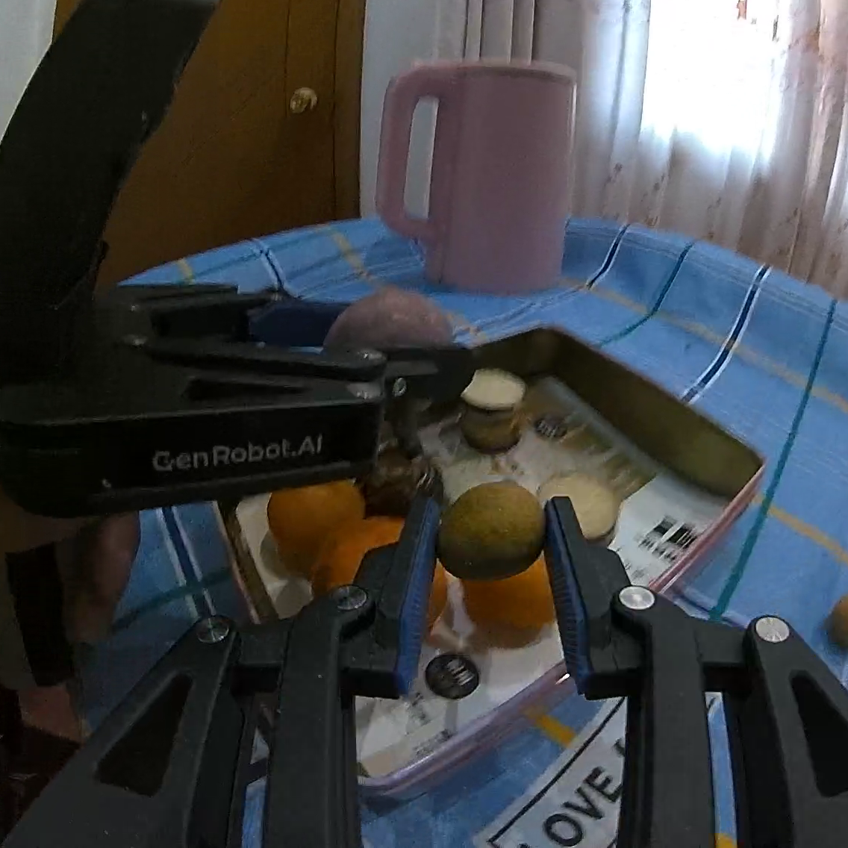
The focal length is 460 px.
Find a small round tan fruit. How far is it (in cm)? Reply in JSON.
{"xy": [491, 532], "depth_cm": 10.5}
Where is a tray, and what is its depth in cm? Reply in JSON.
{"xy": [682, 478], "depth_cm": 21.8}
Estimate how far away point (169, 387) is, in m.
0.069
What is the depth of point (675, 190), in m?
1.087
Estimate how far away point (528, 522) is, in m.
0.107
